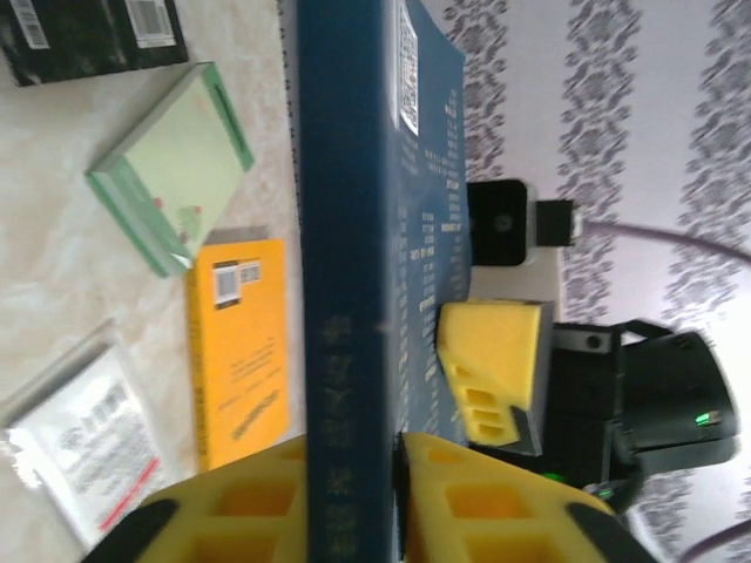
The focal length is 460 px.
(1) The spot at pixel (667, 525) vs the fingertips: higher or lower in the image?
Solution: lower
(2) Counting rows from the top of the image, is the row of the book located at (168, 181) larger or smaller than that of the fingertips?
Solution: smaller
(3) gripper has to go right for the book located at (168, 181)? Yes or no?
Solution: no
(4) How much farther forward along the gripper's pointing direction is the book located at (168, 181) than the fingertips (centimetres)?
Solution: approximately 24.4 centimetres
